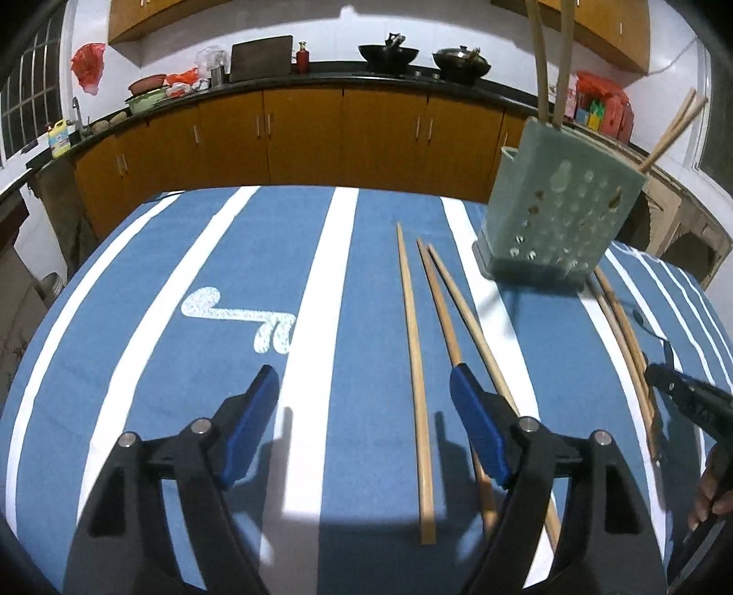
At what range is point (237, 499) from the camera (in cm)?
10.3

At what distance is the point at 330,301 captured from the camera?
0.202 meters

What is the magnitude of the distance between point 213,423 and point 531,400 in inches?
6.95

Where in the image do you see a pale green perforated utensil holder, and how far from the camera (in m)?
[556, 219], 0.181 m

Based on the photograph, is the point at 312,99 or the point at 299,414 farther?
the point at 312,99

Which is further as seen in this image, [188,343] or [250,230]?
[250,230]

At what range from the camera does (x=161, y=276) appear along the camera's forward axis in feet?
0.683

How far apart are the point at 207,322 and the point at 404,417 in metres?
0.148

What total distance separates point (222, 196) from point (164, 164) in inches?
58.64

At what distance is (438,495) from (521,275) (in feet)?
0.643

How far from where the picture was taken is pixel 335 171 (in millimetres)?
1302

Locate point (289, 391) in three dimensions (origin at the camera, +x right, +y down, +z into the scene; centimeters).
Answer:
(-4.4, 5.3, 15.1)

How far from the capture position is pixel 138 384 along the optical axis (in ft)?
0.447

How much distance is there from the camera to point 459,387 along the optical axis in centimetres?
10.4

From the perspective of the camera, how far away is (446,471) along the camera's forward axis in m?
0.123

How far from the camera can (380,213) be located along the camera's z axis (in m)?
0.295

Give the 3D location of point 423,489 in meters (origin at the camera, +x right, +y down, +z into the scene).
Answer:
(0.028, 0.094, 0.113)

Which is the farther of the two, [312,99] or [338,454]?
[312,99]
